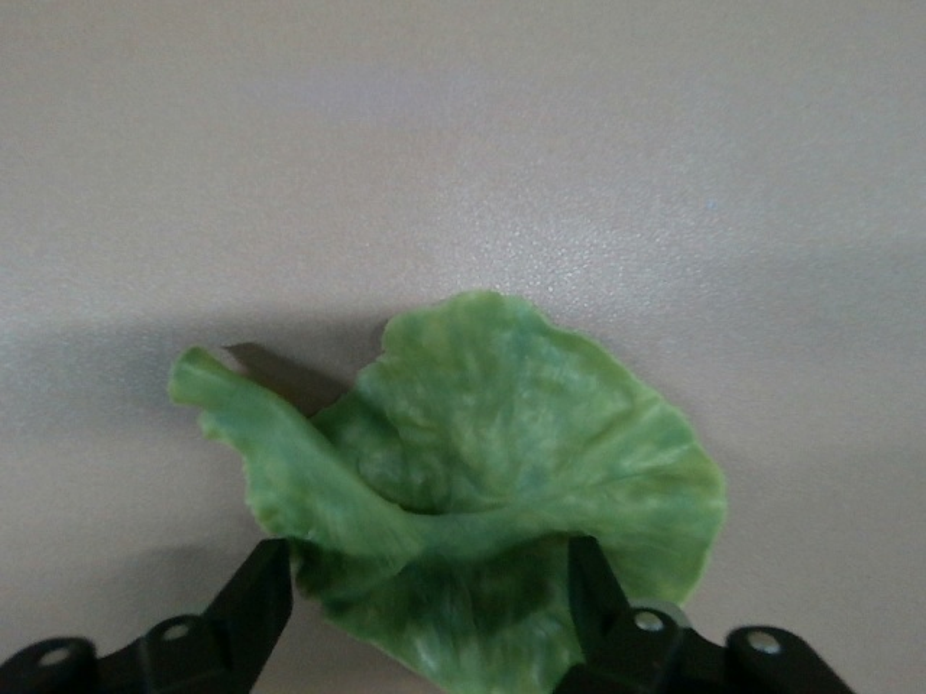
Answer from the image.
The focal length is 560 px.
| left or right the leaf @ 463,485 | right |
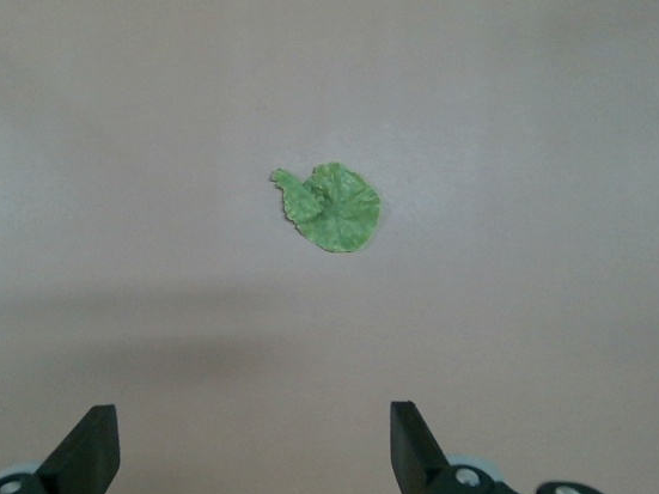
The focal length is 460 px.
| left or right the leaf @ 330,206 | right |
